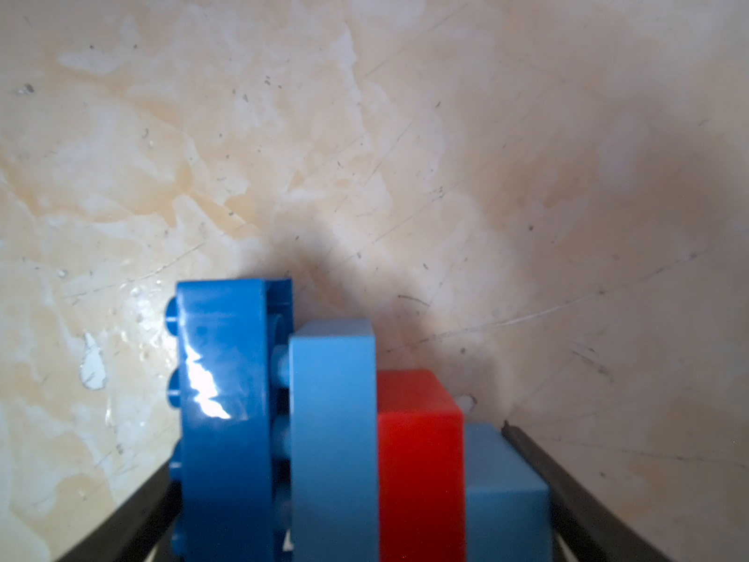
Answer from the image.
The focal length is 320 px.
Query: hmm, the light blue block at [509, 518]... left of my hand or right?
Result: right
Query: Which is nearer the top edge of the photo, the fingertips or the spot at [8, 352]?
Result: the spot at [8, 352]
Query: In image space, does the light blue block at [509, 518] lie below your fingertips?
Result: yes
